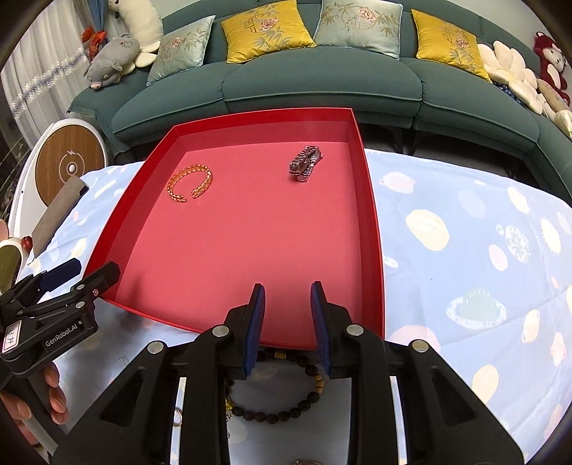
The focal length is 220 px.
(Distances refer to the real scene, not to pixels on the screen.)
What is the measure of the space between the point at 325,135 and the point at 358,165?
0.083m

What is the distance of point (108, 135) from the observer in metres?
0.830

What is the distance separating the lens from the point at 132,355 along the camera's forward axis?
13.7 centimetres

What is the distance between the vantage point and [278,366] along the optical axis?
130 mm

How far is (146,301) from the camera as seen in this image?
0.167 metres

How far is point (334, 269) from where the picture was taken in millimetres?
166

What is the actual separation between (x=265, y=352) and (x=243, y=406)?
4.5 centimetres

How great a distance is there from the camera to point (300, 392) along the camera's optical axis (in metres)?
0.117

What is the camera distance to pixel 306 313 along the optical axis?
150 millimetres

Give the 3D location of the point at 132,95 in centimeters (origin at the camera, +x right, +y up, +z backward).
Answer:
(-88.4, 78.6, -84.8)

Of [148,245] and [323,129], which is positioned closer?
[148,245]

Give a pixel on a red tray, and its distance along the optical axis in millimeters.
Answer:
(372, 223), 138 millimeters

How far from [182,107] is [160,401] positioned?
933 mm

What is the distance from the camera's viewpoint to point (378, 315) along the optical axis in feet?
0.344

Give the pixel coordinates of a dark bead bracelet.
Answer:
(272, 417)

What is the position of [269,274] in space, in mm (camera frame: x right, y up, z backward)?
(-14, -34, -172)

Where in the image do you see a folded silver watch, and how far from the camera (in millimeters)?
(306, 163), 227 millimeters

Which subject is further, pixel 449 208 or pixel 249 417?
pixel 449 208

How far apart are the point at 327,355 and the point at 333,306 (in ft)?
0.092

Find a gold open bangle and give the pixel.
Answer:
(191, 183)

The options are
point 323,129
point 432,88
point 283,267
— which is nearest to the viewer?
point 283,267
